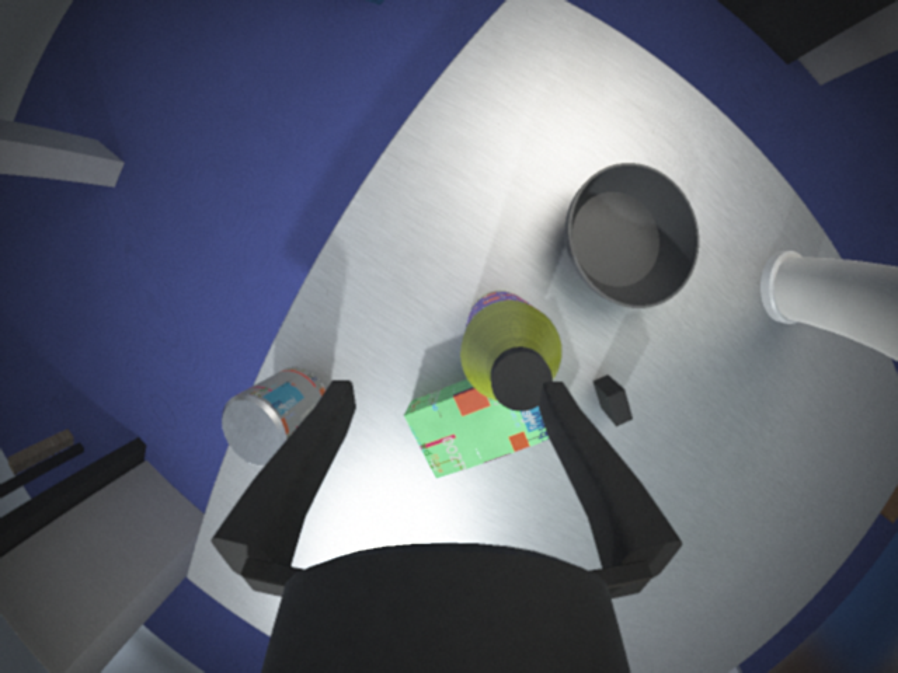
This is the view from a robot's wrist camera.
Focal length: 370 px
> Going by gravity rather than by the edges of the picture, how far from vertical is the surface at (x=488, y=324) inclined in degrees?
26
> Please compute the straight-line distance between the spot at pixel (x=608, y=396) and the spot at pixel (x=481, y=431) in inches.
4.9
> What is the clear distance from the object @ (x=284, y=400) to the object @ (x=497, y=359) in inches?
6.8
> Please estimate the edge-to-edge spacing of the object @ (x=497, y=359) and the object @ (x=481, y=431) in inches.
0.3
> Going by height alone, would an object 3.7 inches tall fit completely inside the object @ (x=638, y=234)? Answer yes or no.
No.
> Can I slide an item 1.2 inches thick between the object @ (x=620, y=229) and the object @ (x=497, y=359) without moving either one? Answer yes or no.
Yes.
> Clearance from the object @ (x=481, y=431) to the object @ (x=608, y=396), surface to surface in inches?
2.0
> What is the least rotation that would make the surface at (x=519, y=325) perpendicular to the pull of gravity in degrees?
64
